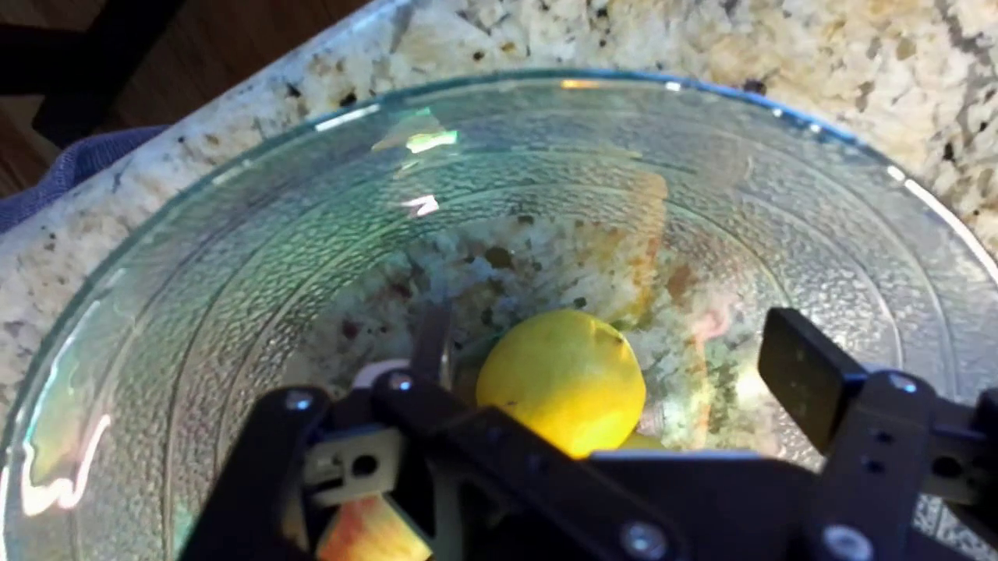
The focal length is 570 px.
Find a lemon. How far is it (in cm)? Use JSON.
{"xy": [559, 376], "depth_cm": 19.2}
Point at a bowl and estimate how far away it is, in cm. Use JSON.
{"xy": [649, 201], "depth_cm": 18.3}
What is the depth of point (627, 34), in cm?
21.0
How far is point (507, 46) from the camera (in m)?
0.210
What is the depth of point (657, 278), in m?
0.238
